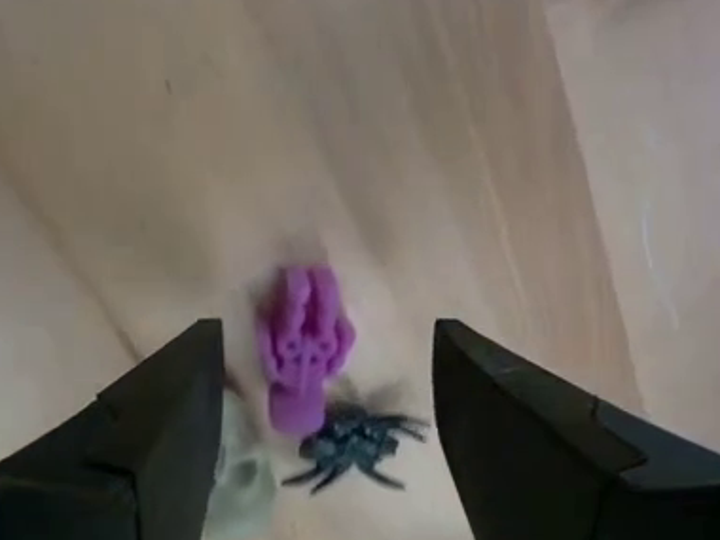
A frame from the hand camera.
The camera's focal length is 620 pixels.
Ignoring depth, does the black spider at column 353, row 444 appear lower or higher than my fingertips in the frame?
lower
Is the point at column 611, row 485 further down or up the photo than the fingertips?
down
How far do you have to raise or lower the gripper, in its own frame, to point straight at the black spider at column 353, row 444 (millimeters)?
32 down
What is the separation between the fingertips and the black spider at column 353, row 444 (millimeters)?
36
